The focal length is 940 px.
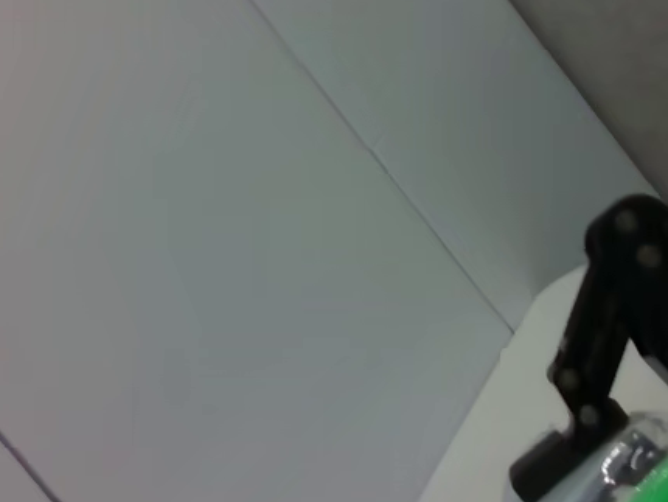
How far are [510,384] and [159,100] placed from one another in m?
0.344

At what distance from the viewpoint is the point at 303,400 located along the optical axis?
631 millimetres

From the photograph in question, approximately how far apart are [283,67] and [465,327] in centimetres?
25.8

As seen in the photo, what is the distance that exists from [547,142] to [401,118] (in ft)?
0.754

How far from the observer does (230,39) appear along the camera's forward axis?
721mm

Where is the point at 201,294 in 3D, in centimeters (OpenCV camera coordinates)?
(-8.5, 2.8, 60.6)

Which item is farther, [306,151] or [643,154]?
[643,154]

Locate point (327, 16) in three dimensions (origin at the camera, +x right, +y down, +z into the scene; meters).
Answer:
(-0.006, -0.205, 0.821)

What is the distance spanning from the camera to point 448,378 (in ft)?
2.438

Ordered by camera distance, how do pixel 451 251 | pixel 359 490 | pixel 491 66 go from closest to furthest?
pixel 359 490, pixel 451 251, pixel 491 66

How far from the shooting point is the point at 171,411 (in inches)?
21.91

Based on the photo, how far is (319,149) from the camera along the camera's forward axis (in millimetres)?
742

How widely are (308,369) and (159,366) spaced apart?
4.71 inches

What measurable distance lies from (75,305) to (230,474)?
0.137m

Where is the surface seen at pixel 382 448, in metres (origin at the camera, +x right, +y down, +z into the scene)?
(0.034, 0.137, 0.664)

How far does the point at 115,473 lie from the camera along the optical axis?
516 mm

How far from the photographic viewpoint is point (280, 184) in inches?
27.47

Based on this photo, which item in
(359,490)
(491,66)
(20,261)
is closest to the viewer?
(20,261)

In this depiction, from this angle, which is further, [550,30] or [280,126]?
[550,30]

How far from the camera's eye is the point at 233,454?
575 millimetres

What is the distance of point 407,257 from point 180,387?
263mm

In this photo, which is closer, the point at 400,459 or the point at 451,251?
the point at 400,459

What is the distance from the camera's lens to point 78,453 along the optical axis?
19.91 inches
